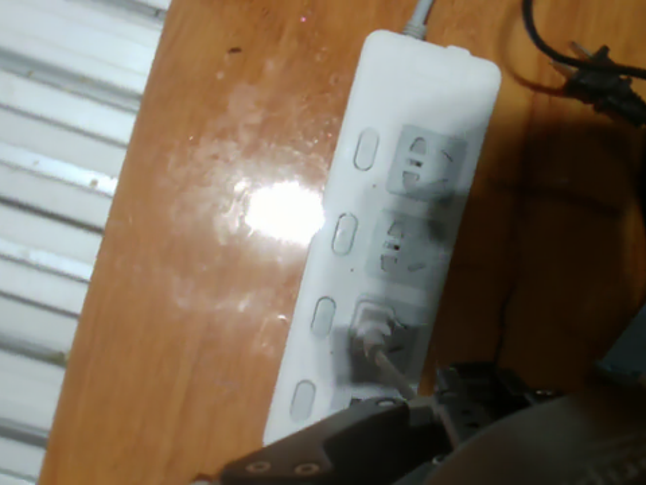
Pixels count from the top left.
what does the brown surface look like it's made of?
varnished wood
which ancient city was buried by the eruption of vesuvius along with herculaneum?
pompeii
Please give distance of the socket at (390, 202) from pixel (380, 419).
7.0 inches
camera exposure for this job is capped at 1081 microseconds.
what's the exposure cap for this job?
1081 microseconds
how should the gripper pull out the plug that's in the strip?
grip the plug body firmly and pull it straight out, not by the cord.
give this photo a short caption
white power strip on a shiny wooden surface
